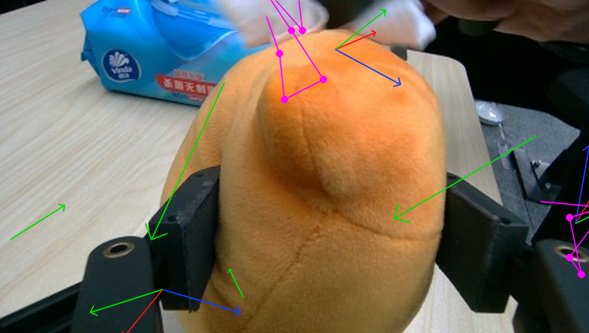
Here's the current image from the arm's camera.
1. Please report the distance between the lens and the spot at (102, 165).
21.6 centimetres
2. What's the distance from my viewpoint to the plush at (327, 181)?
6.0 centimetres
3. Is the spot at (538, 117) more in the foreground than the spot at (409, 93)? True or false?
false
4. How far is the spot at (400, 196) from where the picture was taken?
6.3 centimetres
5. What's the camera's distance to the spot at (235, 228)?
7.2 centimetres
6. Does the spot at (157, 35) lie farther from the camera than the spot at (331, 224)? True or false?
true
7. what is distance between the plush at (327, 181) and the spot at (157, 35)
23.7 centimetres
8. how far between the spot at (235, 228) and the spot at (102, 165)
19.1 centimetres
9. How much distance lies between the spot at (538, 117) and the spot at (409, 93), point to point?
186.3 centimetres
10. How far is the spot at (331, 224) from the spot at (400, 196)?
1.6 centimetres
